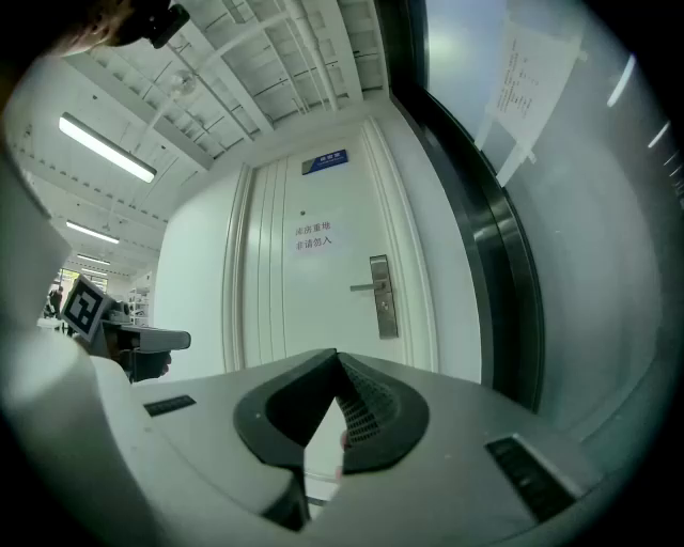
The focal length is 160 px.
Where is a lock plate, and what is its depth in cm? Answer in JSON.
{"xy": [382, 296], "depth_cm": 62.3}
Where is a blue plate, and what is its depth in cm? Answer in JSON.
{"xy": [323, 161], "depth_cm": 86.2}
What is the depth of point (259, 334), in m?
0.748
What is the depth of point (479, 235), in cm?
48.6
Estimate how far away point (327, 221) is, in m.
0.769
